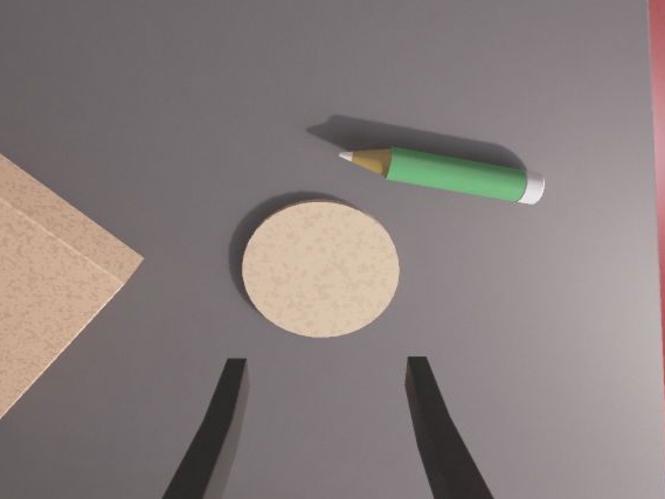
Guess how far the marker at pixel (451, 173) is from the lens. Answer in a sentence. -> The camera is 21.4 centimetres from the marker at pixel (451, 173).
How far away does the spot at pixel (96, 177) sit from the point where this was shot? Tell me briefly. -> Approximately 23.2 centimetres.
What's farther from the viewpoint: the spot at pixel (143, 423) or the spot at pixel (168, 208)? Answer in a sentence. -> That would be the spot at pixel (143, 423).
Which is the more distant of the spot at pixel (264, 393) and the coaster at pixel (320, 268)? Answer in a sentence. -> The spot at pixel (264, 393) is deeper.
